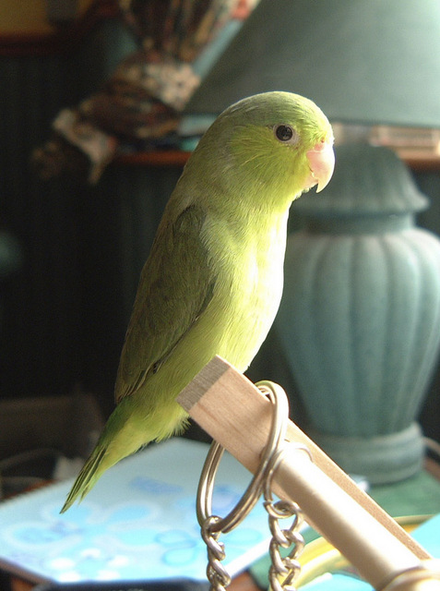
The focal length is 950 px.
(1) What's the depth of the green parrotlet in this frame?
Solution: Roughly 10.7 inches
(2) Can you tell how far the spot at pixel (152,293) is from the camera?
Solution: Roughly 11.1 inches
(3) Give the 3D distance separating the spot at pixel (152,293) and the green parrotlet at pixel (213,265).
Solution: Roughly 0.9 inches
